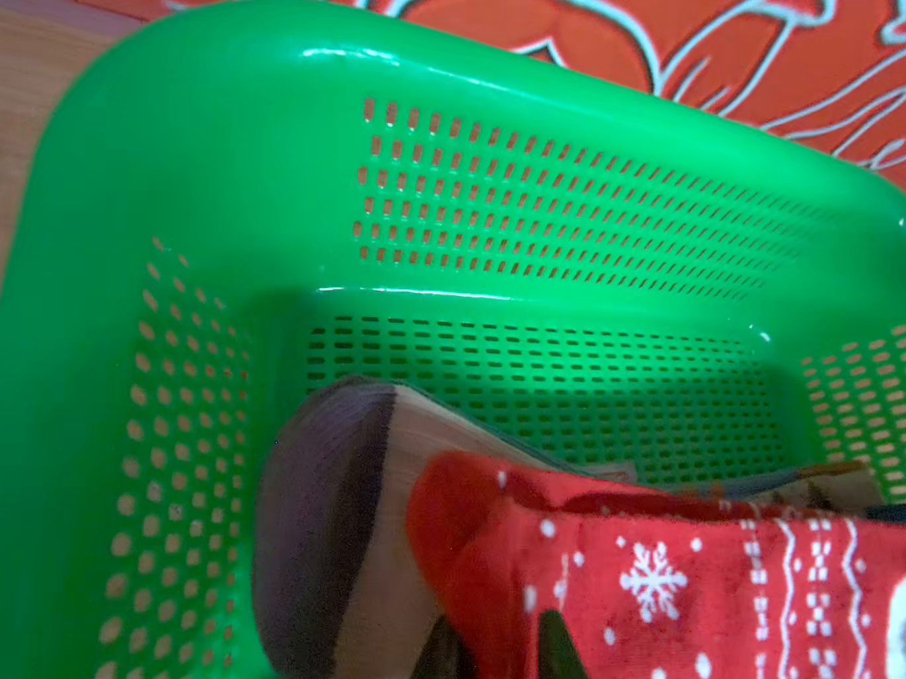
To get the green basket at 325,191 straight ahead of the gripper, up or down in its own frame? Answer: Up.
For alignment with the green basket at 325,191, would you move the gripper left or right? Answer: Left.
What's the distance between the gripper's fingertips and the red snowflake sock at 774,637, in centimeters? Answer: 10.5 cm.
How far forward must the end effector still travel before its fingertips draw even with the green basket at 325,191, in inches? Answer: 4.4 in.
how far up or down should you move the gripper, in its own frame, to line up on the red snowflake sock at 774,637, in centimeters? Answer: 4.4 cm down.
